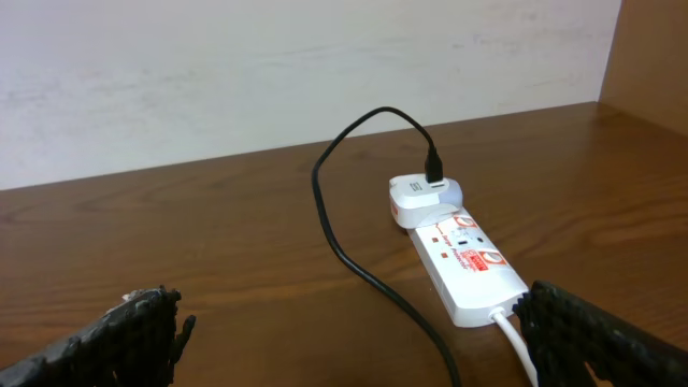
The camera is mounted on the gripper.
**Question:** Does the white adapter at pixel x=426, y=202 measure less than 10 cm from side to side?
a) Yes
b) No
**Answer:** a) Yes

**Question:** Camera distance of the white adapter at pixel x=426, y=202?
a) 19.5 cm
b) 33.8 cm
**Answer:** b) 33.8 cm

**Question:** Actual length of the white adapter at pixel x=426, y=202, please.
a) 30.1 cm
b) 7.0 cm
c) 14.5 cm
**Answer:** b) 7.0 cm

